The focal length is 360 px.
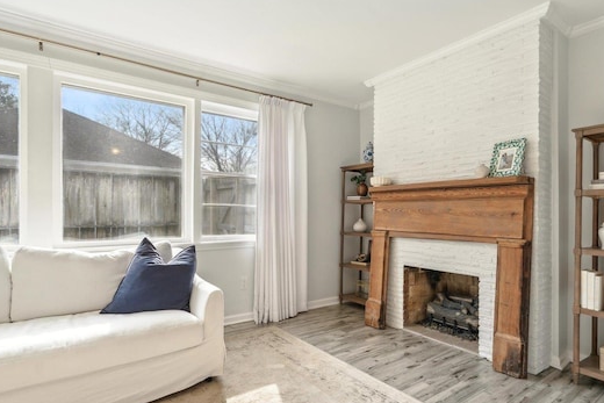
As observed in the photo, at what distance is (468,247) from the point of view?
278 cm

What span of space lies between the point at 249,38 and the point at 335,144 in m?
1.76

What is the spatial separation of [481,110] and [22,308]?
137 inches

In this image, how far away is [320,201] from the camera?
13.8ft

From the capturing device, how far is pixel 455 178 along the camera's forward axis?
2.94 metres

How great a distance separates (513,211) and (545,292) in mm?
627

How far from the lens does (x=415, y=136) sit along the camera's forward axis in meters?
3.29

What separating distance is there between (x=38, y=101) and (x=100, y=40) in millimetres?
672

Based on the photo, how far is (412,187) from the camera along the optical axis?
3110 mm

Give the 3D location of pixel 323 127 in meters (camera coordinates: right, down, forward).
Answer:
(0.26, -0.88, 4.27)

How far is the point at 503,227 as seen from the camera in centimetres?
251

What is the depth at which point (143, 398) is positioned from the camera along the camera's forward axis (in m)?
2.04

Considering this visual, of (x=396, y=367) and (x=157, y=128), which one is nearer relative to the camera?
(x=396, y=367)

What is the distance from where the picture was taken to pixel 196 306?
2.35 metres

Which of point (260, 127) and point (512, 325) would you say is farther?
point (260, 127)

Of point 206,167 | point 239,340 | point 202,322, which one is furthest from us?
point 206,167

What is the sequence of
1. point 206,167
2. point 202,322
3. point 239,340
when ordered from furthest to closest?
point 206,167, point 239,340, point 202,322

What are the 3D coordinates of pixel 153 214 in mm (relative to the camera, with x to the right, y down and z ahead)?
(-1349, 121, 3322)

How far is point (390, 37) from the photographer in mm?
2862

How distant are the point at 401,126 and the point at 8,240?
3.37 meters

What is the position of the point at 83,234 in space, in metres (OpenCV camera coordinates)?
(-1.78, 0.27, 2.99)

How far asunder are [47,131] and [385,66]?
115 inches

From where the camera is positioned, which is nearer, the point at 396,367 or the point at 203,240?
the point at 396,367
